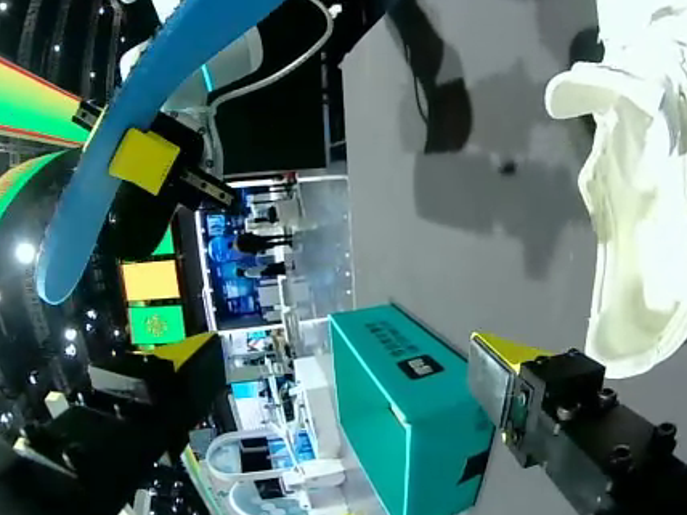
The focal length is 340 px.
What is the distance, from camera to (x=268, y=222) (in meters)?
6.636

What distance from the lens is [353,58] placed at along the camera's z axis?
0.755 meters

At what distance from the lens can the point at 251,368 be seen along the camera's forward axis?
21.670 ft

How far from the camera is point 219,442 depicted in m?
5.897

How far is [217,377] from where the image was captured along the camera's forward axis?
0.100 metres

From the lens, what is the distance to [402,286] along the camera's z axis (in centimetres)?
67.1

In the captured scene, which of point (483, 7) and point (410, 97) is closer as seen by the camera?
point (483, 7)

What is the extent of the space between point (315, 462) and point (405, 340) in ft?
18.636

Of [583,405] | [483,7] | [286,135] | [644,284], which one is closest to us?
[583,405]

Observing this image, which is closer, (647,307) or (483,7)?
(647,307)

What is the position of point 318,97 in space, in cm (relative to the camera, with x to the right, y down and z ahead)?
(-18.7, -112.6, 220.9)

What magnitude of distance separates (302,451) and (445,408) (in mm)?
6093

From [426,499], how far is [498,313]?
1.002 feet

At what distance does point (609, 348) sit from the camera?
0.141 meters

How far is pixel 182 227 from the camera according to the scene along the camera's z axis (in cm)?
644.3

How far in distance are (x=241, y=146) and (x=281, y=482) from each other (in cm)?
573.7

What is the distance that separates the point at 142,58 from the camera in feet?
0.303

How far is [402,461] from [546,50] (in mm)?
728

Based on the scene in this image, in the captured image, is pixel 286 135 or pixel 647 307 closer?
pixel 647 307

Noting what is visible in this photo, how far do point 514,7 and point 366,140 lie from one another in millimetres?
509

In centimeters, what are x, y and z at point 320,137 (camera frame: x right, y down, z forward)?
(-16.7, -82.8, 224.5)

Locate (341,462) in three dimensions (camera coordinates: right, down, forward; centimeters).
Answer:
(-8.5, 352.5, 504.3)

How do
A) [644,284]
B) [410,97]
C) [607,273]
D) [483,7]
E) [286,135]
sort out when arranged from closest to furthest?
1. [644,284]
2. [607,273]
3. [483,7]
4. [410,97]
5. [286,135]
